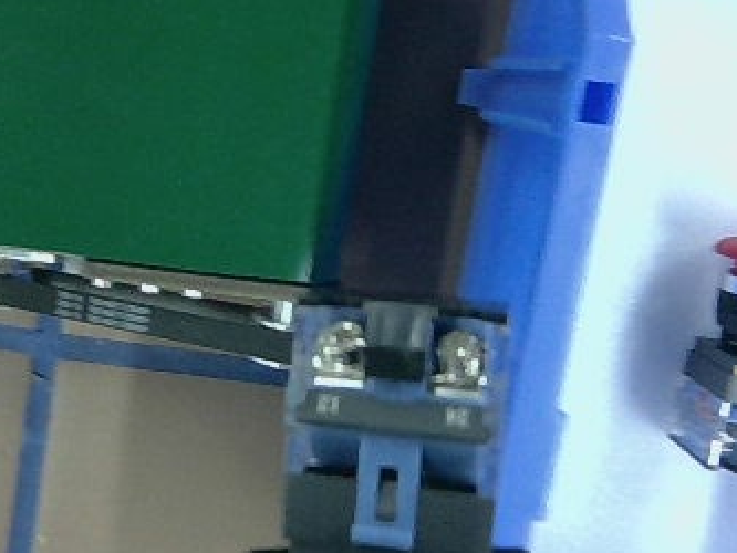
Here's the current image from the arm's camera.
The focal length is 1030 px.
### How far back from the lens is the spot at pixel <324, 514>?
15.3 cm

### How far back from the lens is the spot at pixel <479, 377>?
15.6 cm

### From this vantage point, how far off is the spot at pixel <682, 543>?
41.6 cm

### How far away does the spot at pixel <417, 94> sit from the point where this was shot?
38.7 cm

